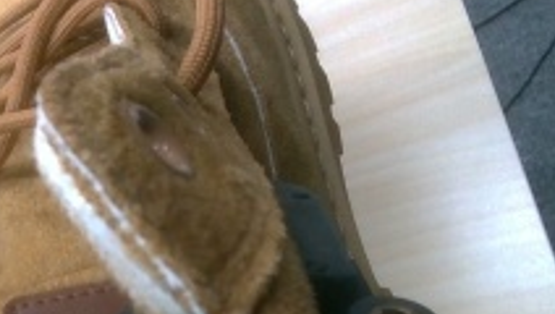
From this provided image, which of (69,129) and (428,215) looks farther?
(428,215)

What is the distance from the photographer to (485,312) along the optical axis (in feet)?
0.921

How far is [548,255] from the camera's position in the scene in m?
0.277

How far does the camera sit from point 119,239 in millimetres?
62

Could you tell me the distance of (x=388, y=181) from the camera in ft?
1.044

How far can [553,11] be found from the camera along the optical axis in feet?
3.129

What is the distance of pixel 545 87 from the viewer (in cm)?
91.9

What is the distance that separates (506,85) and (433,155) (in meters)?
0.694

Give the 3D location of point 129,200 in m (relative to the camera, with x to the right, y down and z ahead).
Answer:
(-0.017, 0.005, 0.063)

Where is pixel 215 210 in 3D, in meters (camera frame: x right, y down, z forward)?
(-0.008, 0.007, 0.070)

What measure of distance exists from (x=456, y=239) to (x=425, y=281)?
0.026 metres

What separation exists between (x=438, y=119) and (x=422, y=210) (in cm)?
5.0

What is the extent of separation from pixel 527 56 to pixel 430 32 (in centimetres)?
68.5

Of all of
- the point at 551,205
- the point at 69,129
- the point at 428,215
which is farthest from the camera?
the point at 551,205

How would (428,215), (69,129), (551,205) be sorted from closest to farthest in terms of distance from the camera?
(69,129)
(428,215)
(551,205)

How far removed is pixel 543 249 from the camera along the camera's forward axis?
27.9cm

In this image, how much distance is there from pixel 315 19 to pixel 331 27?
0.013 meters

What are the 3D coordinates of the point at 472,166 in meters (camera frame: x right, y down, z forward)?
(0.096, 0.005, 0.303)

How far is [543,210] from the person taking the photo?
0.861 metres

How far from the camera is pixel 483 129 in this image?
306 mm

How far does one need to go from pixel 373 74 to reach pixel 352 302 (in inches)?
10.71
